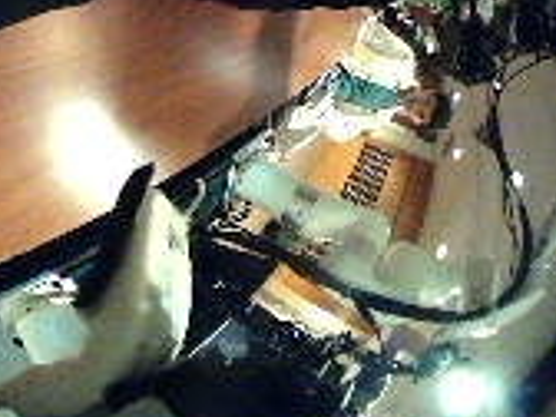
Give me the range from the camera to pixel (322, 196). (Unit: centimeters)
50.4cm
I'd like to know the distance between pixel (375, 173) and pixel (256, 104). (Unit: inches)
226.7in
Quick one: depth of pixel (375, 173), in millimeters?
5647mm
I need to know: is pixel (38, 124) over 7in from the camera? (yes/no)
no
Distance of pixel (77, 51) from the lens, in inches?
3.3in
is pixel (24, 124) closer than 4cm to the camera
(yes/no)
no
